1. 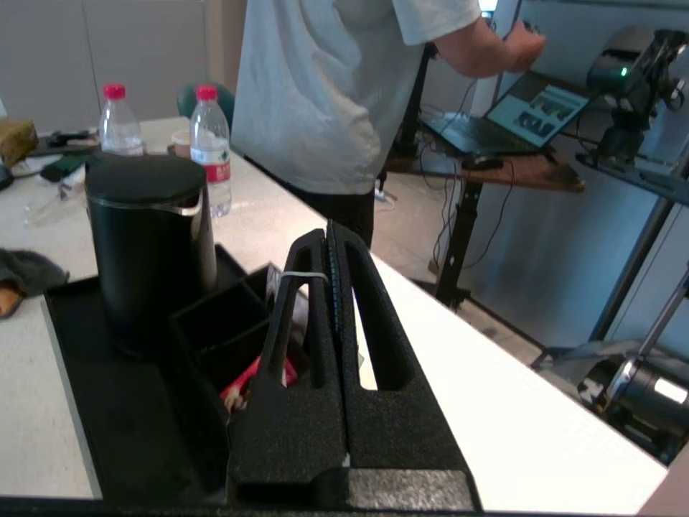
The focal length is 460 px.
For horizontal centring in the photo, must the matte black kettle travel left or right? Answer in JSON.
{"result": "right"}

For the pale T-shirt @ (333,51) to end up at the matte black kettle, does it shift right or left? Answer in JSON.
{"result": "left"}

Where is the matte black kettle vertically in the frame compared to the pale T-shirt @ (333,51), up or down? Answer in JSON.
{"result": "down"}

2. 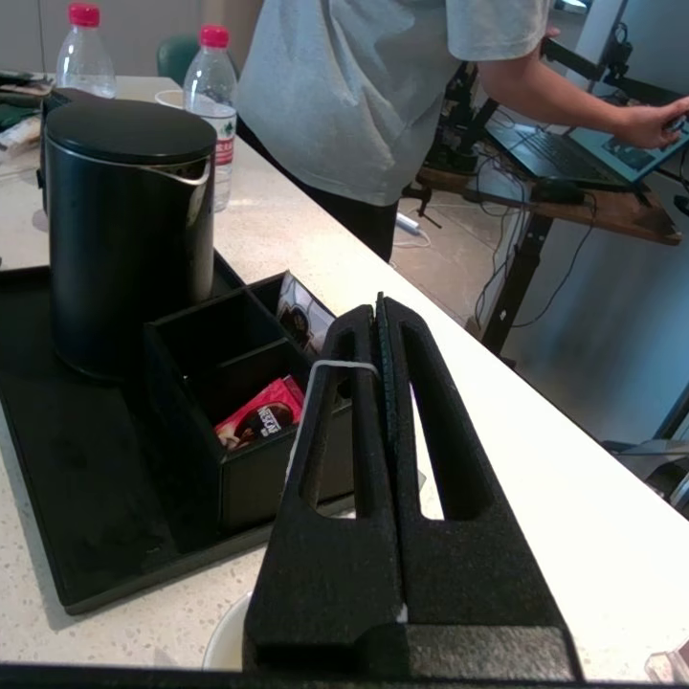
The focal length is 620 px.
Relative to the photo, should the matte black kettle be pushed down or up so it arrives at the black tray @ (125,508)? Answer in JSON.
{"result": "down"}

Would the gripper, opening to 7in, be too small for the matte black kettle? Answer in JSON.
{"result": false}

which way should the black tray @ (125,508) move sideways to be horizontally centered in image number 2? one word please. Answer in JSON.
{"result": "right"}

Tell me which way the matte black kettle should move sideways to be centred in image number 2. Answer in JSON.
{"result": "right"}

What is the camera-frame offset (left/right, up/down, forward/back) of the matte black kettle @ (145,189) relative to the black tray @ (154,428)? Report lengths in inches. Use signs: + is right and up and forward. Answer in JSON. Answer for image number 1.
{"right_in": -0.4, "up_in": 8.7, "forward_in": 0.1}

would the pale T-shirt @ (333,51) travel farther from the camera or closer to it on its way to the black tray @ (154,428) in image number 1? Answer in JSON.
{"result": "closer"}

